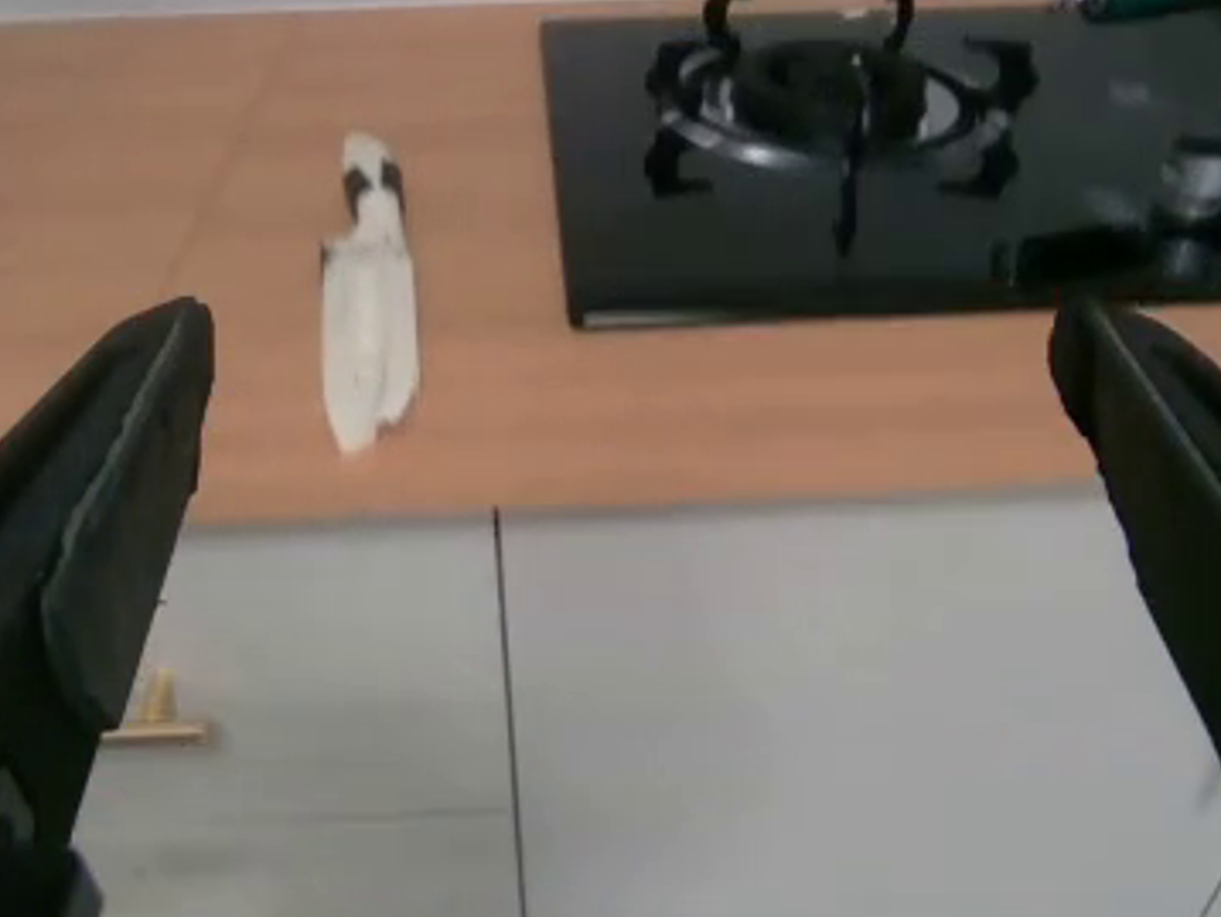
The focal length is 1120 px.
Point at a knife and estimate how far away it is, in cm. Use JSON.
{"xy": [366, 328], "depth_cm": 48.3}
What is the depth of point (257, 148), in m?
0.654
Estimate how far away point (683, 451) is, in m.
0.448
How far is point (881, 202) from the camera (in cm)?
58.4
